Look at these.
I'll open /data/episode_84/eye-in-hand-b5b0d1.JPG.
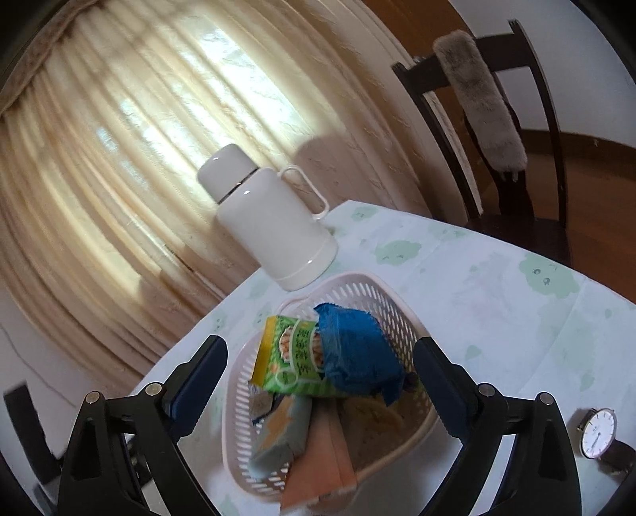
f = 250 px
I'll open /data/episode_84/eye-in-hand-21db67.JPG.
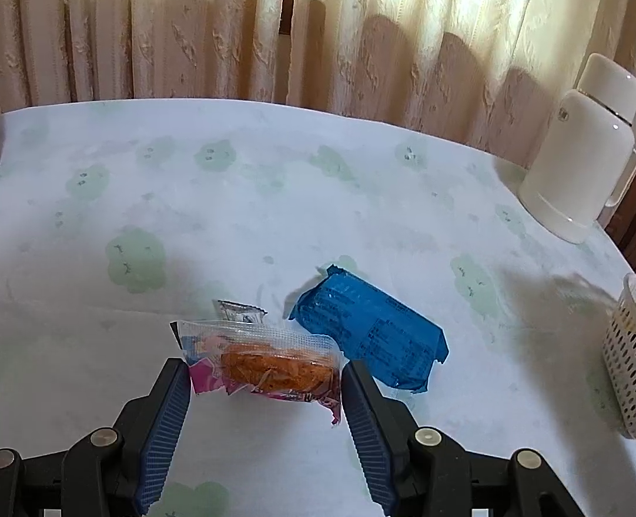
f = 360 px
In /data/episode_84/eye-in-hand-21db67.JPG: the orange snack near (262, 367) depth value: 115 millimetres
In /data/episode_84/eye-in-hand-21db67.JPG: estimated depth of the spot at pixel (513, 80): 858 millimetres
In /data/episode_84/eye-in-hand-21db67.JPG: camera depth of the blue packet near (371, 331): 210 millimetres
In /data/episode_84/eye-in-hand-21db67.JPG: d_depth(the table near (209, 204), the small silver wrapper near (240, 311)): 72 millimetres
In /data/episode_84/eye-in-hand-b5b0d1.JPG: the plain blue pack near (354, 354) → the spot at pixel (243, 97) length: 930 millimetres
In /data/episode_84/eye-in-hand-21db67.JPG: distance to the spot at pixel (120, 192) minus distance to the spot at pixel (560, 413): 77 millimetres
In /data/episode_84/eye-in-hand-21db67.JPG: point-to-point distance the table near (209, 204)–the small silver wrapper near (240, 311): 115 millimetres
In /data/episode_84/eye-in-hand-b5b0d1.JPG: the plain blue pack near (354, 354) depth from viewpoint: 146 millimetres
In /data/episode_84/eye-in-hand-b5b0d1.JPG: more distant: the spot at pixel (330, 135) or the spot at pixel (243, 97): The spot at pixel (330, 135)
